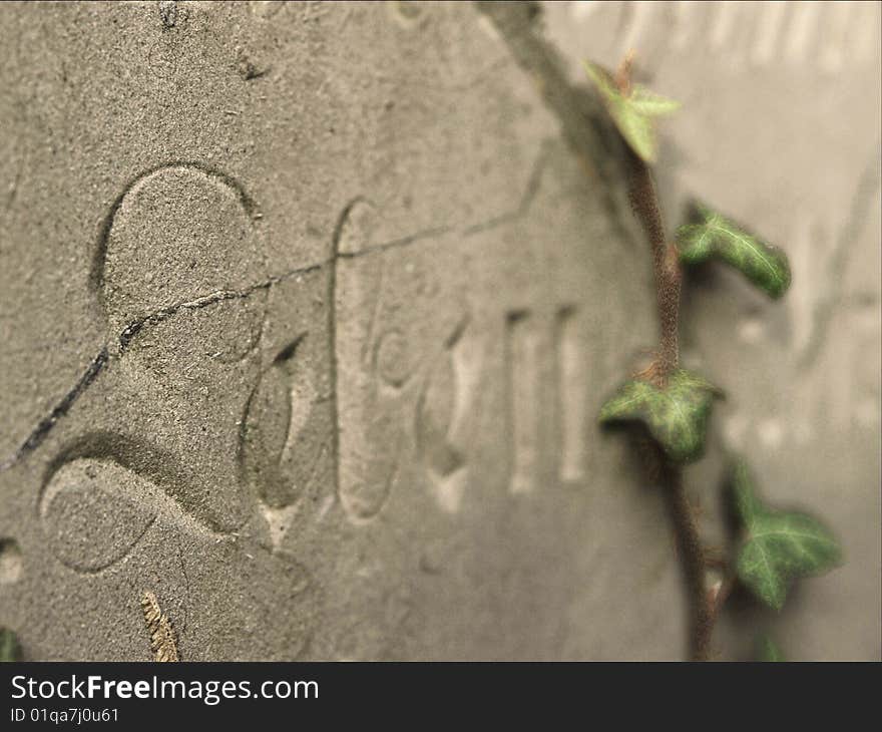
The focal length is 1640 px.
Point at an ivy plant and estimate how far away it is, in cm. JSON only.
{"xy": [691, 395], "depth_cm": 47.2}
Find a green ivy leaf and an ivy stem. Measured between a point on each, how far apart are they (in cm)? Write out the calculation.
Green ivy leaf: at (778, 543), depth: about 49.5 cm
Ivy stem: at (662, 375), depth: about 48.1 cm
Gap in the image plane: about 6.3 cm
Depth gap = 49.5 - 48.1 = 1.4 cm
Straight-line distance = sqrt(gap in the image plane^2 + depth gap^2) = sqrt(6.3^2 + 1.4^2) = 6.5 cm
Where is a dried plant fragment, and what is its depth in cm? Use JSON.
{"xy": [159, 629], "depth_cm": 39.3}
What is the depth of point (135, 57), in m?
0.378
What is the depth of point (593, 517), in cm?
50.1
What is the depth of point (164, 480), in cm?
39.3
